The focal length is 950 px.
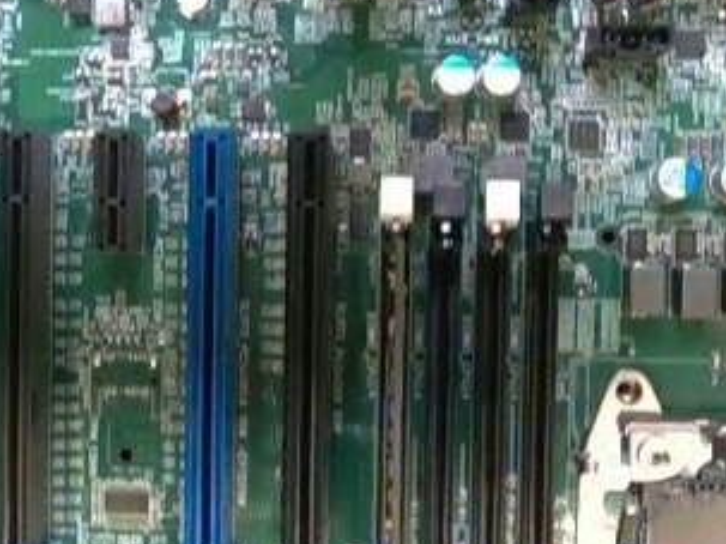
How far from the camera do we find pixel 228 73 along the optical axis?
202 mm

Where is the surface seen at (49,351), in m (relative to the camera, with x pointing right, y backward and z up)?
(-0.069, -0.204, -0.017)

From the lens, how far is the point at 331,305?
0.661ft

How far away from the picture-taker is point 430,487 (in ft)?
0.665

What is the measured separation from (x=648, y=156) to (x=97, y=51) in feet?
0.395

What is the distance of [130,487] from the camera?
0.675 feet

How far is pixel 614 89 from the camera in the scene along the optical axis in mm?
201

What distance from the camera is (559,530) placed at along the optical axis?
0.204 metres

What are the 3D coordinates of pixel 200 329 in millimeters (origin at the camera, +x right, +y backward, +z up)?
(-34, -197, -12)

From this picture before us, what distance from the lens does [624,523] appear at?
0.666ft

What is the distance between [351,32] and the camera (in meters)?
0.201

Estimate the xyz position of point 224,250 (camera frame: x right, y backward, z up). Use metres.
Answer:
(-0.029, -0.195, 0.005)

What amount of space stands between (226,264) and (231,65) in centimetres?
4.3

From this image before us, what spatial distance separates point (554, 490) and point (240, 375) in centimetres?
7.1

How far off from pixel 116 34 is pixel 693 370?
0.470 ft

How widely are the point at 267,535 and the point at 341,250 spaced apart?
6.4cm

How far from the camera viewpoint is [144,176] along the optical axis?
0.658ft

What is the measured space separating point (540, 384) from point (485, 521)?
0.103 feet
